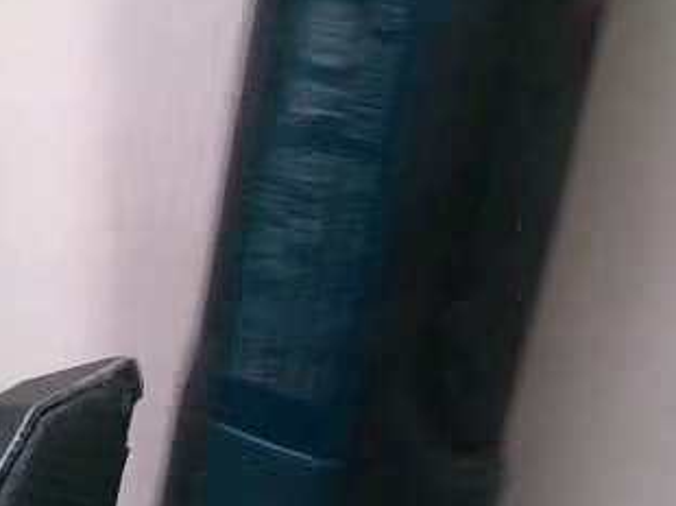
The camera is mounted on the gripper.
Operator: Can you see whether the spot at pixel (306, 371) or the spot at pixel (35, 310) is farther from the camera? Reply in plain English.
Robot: The spot at pixel (35, 310) is more distant.
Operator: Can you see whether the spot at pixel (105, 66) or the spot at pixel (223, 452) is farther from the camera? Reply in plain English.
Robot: The spot at pixel (105, 66) is more distant.
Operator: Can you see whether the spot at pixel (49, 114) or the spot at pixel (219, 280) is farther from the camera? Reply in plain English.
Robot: The spot at pixel (49, 114) is more distant.
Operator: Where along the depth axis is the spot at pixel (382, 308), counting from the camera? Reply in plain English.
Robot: Its depth is about 0.081 m.
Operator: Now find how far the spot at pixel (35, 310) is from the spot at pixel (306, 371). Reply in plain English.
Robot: Best guess: 0.066 m.
